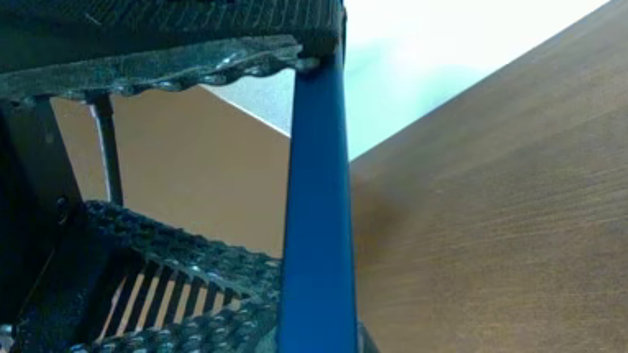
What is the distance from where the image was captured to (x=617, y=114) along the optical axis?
42.8 centimetres

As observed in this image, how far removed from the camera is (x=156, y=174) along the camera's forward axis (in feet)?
2.939

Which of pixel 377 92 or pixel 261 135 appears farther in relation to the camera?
pixel 261 135

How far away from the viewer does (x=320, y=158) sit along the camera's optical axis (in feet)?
0.272

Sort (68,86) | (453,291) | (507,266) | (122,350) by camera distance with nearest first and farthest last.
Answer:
(68,86) → (122,350) → (507,266) → (453,291)

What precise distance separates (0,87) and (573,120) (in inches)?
19.34

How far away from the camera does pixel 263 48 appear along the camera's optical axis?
8.2cm

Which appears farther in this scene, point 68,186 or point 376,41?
point 376,41

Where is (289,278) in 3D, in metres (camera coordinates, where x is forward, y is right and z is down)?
(0.072, -0.003, 0.013)

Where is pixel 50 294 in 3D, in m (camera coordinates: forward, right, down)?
(0.138, -0.067, 0.030)

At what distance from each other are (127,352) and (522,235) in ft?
1.296

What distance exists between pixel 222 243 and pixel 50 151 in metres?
0.052

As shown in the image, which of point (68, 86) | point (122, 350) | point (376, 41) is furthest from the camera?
point (376, 41)

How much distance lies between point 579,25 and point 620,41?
83 millimetres

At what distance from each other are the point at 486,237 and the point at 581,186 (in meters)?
0.107

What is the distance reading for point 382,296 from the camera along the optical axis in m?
0.623

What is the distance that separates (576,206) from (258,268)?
346 millimetres

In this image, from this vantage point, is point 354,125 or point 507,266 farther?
point 354,125

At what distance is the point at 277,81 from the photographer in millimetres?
898

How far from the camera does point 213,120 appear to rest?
961 mm

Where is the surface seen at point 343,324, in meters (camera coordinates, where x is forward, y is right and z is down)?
(0.066, 0.004, 0.018)

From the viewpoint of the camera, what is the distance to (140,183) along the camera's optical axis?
0.882m

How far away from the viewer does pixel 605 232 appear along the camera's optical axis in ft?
1.231
